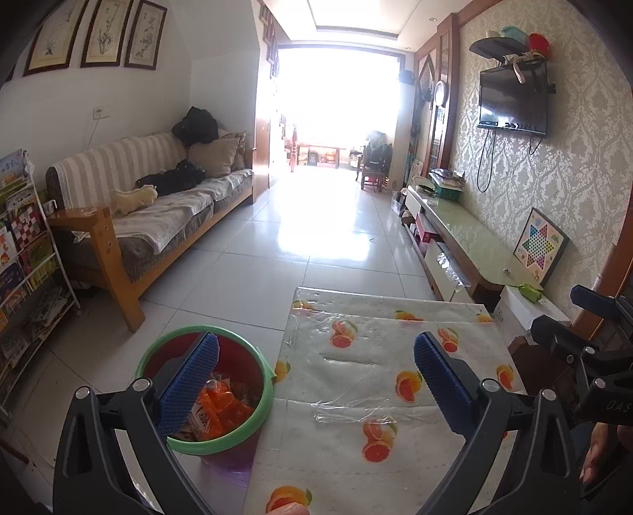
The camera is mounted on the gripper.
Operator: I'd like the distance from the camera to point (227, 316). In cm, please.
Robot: About 108.7cm
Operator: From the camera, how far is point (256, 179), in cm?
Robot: About 246.3cm
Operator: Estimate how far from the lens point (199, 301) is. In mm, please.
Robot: About 1152mm
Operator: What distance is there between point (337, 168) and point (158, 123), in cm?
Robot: About 366.4cm
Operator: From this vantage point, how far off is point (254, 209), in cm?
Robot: About 232.3cm
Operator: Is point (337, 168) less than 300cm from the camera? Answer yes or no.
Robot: No
